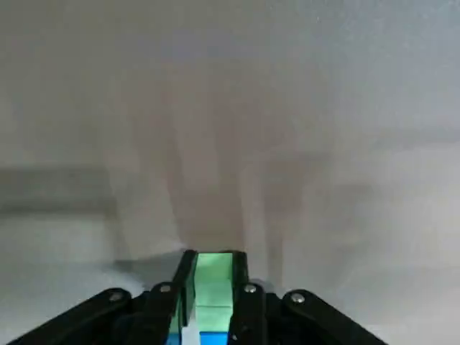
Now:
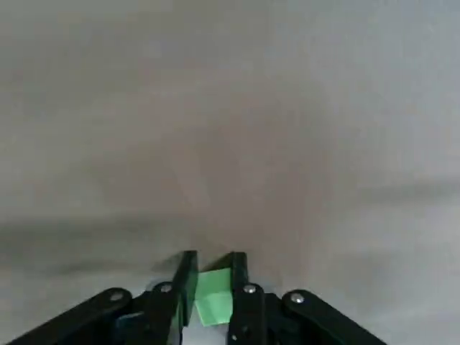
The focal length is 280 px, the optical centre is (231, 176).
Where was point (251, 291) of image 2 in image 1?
on the gripper
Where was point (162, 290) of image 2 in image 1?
on the gripper
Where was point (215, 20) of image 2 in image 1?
out of view
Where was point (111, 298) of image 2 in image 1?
on the gripper
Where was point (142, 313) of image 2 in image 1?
on the gripper
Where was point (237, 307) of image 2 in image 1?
on the gripper
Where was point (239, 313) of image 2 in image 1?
on the gripper
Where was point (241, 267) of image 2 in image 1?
on the gripper
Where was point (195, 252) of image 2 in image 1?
on the gripper
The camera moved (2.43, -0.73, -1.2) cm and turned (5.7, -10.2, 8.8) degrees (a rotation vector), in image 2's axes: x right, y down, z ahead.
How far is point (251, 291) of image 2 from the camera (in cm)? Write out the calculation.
Same point in image 1: it moves with the camera, so can't triangulate
Depth ≈ 10.6 cm
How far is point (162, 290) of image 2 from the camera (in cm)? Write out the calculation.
Same point in image 1: it moves with the camera, so can't triangulate
Depth ≈ 10.7 cm
